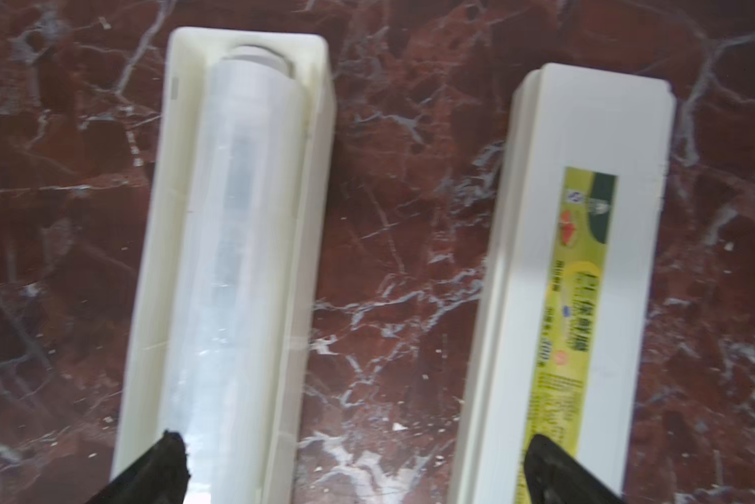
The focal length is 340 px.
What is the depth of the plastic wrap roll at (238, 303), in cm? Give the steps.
Real span ≈ 5.7 cm
Opposite edges: (175, 295), (284, 309)
Span in the image = √((284 − 175)² + (309 − 295)²) = 110 px
Depth = focal length × real span / span in the image = 340 × 5.7 / 110 = 17.6 cm
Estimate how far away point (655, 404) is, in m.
0.222
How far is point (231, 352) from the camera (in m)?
0.179
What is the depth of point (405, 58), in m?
0.252
